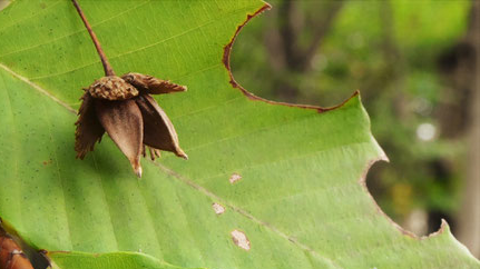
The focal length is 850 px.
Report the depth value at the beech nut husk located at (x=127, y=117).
I'd say 114 millimetres.
